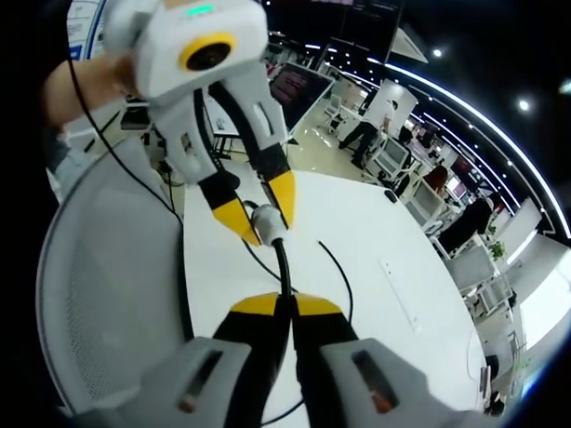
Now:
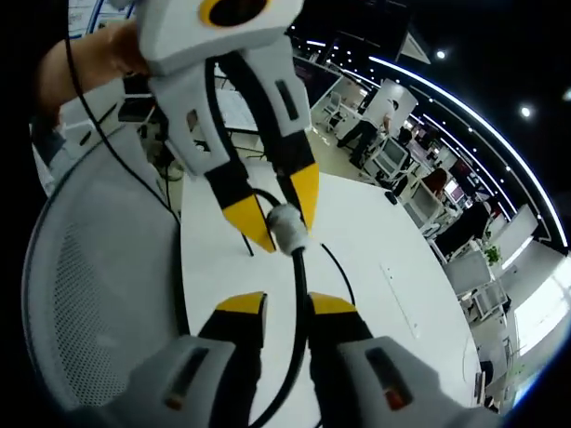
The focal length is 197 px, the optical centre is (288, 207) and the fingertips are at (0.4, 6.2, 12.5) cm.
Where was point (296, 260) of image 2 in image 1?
[278, 252]
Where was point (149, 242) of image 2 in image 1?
[153, 243]
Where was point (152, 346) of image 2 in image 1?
[158, 346]
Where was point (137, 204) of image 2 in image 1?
[142, 208]
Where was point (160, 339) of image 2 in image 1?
[166, 338]
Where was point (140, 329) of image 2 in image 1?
[147, 326]
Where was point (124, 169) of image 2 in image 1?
[129, 177]
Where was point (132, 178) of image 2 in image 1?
[138, 184]
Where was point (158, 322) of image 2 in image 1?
[163, 321]
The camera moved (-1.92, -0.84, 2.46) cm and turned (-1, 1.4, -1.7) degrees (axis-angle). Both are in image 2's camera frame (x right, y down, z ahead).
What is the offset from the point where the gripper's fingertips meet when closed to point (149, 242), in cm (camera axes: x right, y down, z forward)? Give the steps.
In image 1: (153, 243)
Lens distortion: too large to triangulate
Depth ≈ 24.9 cm
Right of the camera ≈ -21.9 cm
Down from the camera ≈ 5.5 cm
Offset = (right, down, depth) - fingertips = (-21.9, 5.5, 24.9) - (0.4, 6.2, 12.5) = (-22.3, -0.7, 12.4) cm
Between the fingers? no
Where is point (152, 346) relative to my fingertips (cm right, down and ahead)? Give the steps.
In image 1: (158, 346)
Lens distortion: too large to triangulate
Depth ≈ 17.6 cm
Right of the camera ≈ -19.7 cm
Down from the camera ≈ 20.0 cm
Offset = (right, down, depth) - fingertips = (-19.7, 20.0, 17.6) - (0.4, 6.2, 12.5) = (-20.1, 13.8, 5.1) cm
Between the fingers? no
